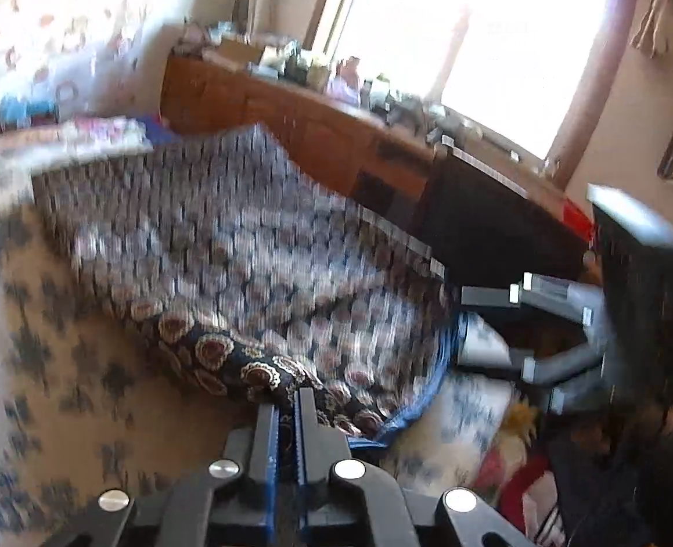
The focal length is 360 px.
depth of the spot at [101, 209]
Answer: 0.229 m
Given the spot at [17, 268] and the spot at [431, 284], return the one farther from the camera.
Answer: the spot at [431, 284]
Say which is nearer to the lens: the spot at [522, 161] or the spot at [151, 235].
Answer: the spot at [151, 235]
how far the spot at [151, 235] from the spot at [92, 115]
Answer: 1.985 m
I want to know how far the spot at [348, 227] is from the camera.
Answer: 0.330 m
